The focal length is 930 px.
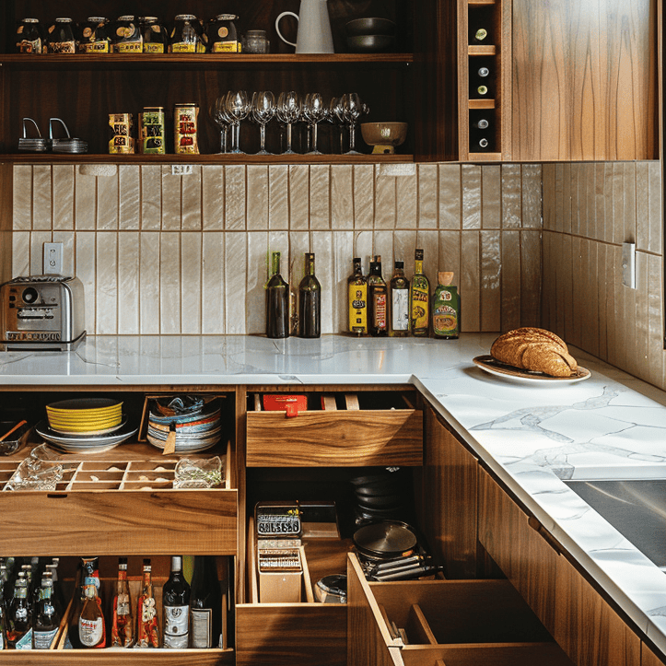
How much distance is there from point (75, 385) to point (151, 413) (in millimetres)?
316

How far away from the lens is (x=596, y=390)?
232 centimetres

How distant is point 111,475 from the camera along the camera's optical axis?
237 centimetres

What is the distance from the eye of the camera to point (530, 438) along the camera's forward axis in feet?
6.06

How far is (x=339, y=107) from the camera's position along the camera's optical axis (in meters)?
2.87

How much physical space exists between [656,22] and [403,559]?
1460mm

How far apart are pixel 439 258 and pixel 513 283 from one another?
0.88 feet

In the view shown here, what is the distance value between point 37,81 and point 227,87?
2.05ft

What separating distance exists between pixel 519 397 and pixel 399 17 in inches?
58.1

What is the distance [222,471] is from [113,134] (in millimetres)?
1207

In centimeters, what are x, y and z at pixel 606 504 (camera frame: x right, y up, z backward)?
(47, -30, -165)

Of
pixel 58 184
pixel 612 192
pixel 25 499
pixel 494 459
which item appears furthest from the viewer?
pixel 58 184

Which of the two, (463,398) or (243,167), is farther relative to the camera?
(243,167)

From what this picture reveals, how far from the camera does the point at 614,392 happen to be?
7.52 ft

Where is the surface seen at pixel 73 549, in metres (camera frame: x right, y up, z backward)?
(-0.62, -0.52, -2.20)

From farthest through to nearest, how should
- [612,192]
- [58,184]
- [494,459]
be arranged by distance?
[58,184]
[612,192]
[494,459]

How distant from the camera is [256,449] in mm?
2424

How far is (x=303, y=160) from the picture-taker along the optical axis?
112 inches

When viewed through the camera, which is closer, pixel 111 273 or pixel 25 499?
pixel 25 499

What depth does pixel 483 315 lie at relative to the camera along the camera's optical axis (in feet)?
10.6

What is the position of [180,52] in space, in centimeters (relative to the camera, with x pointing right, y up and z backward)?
(-47, 85, -284)

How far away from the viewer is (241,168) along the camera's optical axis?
314 centimetres
